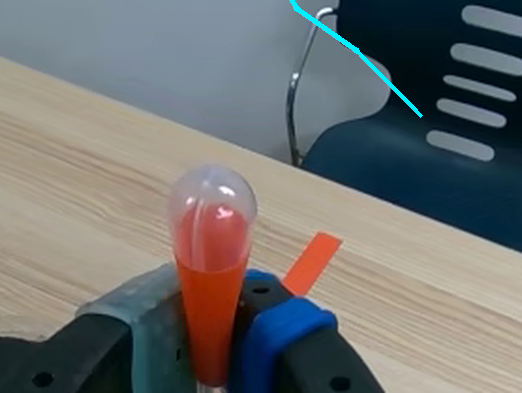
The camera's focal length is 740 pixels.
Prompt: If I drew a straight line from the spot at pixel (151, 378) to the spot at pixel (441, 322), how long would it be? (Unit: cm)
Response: Somewhere around 40.8 cm.

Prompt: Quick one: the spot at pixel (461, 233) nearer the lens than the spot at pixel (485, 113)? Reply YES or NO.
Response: YES.

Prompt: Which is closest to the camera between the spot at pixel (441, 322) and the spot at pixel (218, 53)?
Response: The spot at pixel (441, 322), it seems.

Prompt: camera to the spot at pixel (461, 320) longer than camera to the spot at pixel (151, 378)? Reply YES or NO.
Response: YES.

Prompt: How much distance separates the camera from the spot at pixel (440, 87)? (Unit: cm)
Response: 110.9 cm or so.

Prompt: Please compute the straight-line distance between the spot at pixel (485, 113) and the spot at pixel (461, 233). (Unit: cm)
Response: approx 61.9 cm

